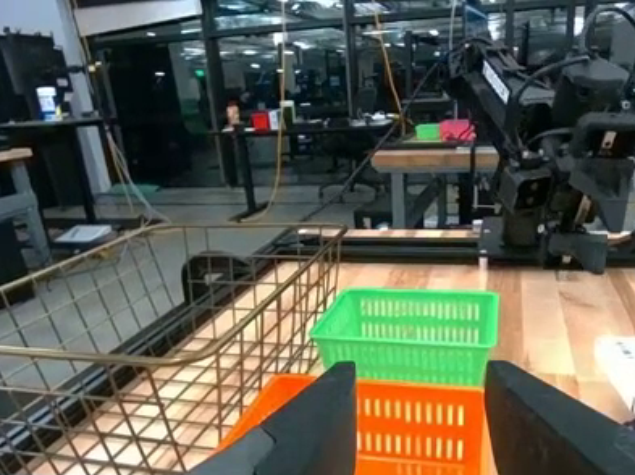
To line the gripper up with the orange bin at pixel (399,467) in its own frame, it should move 0.004 metres to the right and 0.176 metres down.
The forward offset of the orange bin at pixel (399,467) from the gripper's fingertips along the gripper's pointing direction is 0.198 metres.
